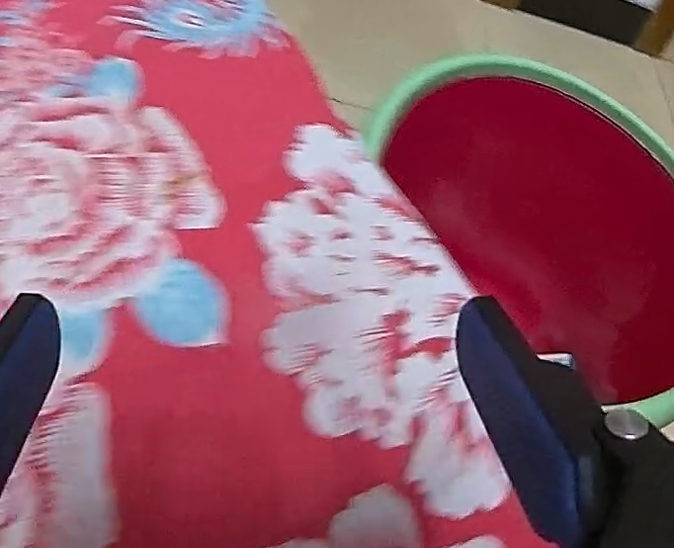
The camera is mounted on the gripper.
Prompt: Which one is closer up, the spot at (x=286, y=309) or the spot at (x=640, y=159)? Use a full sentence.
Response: Comparing the spot at (x=286, y=309) and the spot at (x=640, y=159), the smaller distance from the camera belongs to the spot at (x=286, y=309).

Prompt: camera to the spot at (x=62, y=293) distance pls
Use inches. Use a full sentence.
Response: From the viewpoint of this photo, the spot at (x=62, y=293) is 8.6 inches away.

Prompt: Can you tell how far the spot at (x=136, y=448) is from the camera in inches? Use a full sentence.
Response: Seen from the camera, the spot at (x=136, y=448) lies at a depth of 7.7 inches.

